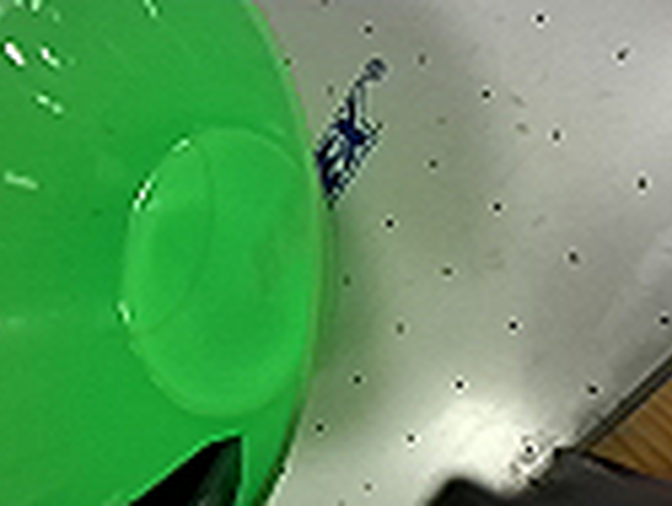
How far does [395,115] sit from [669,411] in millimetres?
117

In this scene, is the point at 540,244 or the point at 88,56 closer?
the point at 540,244

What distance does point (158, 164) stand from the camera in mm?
223

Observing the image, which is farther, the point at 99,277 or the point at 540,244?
the point at 99,277

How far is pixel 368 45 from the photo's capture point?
0.590ft

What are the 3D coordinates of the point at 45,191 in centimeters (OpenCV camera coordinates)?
(-13.1, -2.8, 21.6)

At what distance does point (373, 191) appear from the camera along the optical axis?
0.572 feet

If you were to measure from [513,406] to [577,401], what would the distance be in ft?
0.060

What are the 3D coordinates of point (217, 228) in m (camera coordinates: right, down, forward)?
(-0.050, -0.010, 0.206)

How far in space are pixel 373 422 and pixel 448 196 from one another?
0.271ft

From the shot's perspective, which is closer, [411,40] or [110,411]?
[411,40]

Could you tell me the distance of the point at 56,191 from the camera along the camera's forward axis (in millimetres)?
217

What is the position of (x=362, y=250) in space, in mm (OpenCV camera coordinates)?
(10, -1, 176)

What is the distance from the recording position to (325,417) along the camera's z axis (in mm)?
181

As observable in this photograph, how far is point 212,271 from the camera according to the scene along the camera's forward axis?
207 millimetres

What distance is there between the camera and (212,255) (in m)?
0.207

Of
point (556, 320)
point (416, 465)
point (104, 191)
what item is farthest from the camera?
point (104, 191)

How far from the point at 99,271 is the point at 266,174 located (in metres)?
0.101

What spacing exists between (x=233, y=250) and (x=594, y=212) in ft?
0.431

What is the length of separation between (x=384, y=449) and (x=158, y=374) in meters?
0.109

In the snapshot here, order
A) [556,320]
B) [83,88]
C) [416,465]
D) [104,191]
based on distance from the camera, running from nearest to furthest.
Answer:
[556,320]
[416,465]
[83,88]
[104,191]

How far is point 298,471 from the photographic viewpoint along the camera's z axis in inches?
7.39

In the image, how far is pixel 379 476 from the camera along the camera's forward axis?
17.1 cm
